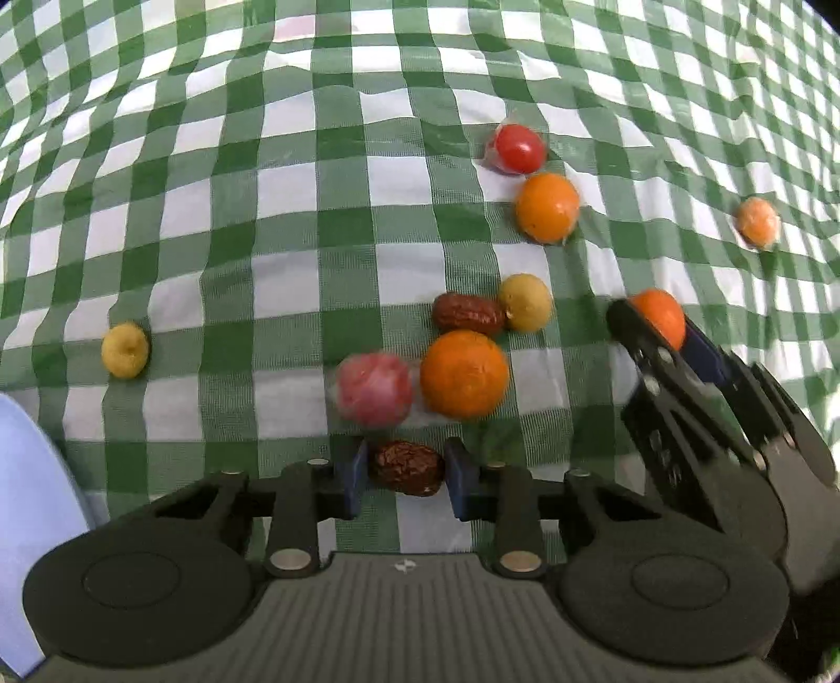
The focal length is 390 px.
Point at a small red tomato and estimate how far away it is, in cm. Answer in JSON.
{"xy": [517, 148], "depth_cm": 18.4}
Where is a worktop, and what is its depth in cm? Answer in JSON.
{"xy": [315, 184], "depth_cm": 18.8}
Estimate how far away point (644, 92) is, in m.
0.227
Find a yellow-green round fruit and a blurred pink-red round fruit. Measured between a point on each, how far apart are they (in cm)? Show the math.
Yellow-green round fruit: pixel (526, 302), depth ≈ 16.7 cm
Blurred pink-red round fruit: pixel (374, 387), depth ≈ 15.0 cm
Gap across the image ≈ 7.5 cm
Depth gap = 16.7 − 15.0 = 1.7 cm
Straight-line distance = √(gap across the image² + depth gap²) = √(7.5² + 1.7²) = 7.7 cm
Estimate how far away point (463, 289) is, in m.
0.184
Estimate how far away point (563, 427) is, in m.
0.169
